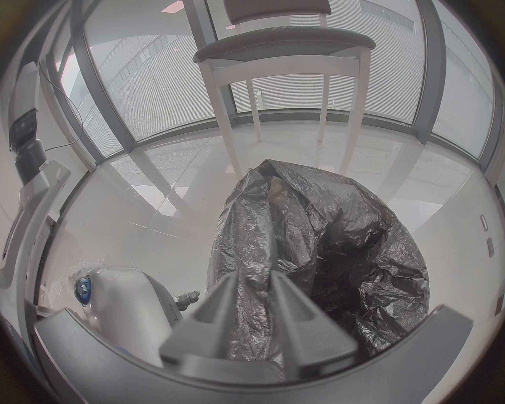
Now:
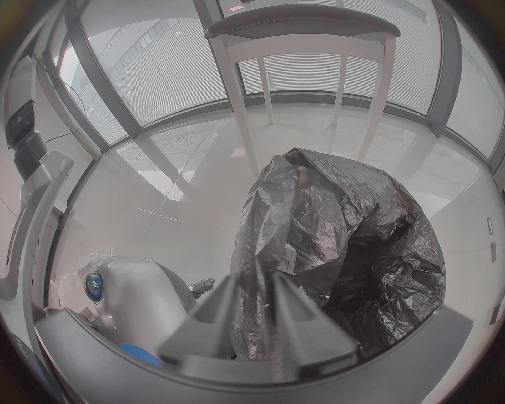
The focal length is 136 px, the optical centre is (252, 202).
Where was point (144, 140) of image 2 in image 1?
[139, 154]
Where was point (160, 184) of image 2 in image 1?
[152, 198]
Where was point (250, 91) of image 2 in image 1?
[240, 110]
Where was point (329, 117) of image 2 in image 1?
[315, 133]
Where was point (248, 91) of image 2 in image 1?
[238, 110]
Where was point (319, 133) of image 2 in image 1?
[305, 149]
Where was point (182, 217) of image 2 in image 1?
[172, 231]
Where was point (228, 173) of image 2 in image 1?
[217, 189]
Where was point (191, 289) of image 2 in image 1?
[176, 300]
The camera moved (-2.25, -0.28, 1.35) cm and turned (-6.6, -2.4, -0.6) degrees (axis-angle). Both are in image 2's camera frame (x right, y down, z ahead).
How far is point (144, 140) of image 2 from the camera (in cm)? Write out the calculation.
Match in image 1: (139, 154)
Lens distortion: too large to triangulate
Estimated depth ~ 107.4 cm
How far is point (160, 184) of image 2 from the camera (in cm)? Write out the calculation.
Match in image 1: (152, 198)
Lens distortion: too large to triangulate
Estimated depth ~ 60.8 cm
